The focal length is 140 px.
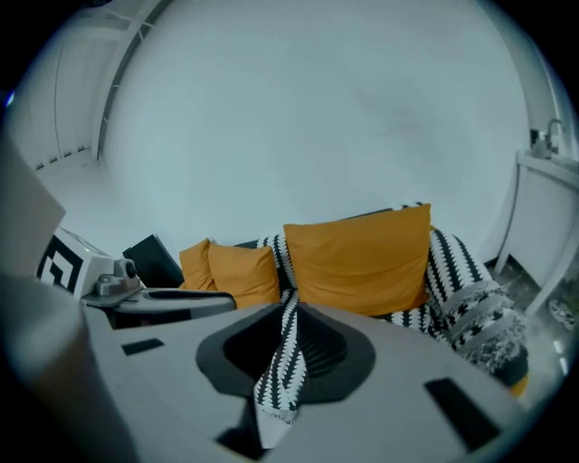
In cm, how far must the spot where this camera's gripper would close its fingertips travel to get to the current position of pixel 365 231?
39.1

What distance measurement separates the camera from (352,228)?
16.64 inches

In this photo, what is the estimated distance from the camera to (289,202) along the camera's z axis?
60.4cm

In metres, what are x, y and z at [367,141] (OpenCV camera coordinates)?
(0.283, -0.341, 0.402)

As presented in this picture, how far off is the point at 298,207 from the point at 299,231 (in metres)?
0.157

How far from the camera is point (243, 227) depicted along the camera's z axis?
2.446 ft

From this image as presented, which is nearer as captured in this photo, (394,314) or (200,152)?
(394,314)

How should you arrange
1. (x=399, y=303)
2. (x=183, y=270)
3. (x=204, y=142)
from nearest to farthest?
(x=399, y=303)
(x=204, y=142)
(x=183, y=270)

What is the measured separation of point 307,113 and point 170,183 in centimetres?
96.5

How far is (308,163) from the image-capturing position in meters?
0.502

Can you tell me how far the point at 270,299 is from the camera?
0.532 metres

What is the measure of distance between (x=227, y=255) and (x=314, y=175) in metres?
0.542

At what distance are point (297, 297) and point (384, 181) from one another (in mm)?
652

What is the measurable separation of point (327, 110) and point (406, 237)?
51.3cm

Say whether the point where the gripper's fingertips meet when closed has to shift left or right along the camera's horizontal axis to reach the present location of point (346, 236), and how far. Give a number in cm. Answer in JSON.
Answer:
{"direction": "right", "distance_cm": 19.0}

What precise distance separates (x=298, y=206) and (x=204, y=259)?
26.38 inches

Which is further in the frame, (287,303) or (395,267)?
(287,303)

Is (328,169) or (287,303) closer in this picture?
(328,169)

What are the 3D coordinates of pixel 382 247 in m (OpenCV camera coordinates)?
(0.288, 0.039, 0.379)

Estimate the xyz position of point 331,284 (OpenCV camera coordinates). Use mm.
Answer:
(145, 175, 454)

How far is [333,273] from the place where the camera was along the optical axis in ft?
1.459

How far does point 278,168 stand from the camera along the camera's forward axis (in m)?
0.542

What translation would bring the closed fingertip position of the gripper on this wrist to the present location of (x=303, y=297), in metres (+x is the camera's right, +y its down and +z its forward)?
(0.062, 0.204, 0.427)

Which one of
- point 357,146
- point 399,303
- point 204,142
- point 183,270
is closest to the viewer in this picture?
point 399,303

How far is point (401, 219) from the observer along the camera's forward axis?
365mm

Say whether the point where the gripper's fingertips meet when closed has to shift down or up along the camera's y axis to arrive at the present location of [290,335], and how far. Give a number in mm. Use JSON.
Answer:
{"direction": "down", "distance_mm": 341}

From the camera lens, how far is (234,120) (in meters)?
0.471
